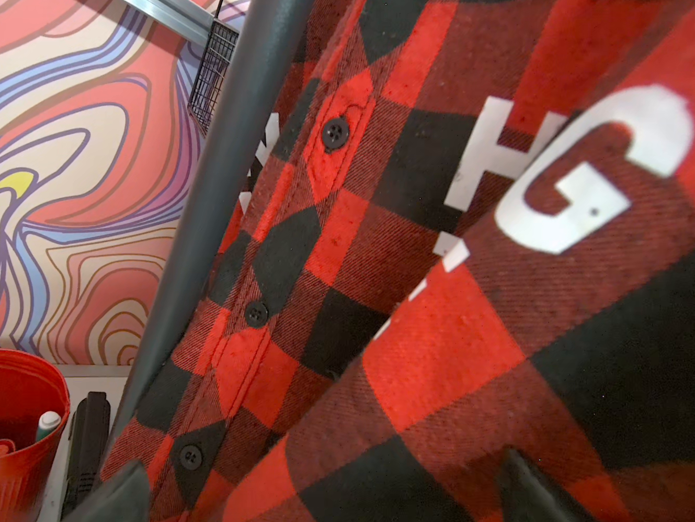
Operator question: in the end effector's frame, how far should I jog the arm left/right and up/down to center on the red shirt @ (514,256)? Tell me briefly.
Go 5 cm right and 5 cm up.
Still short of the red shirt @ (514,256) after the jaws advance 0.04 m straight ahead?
Nope
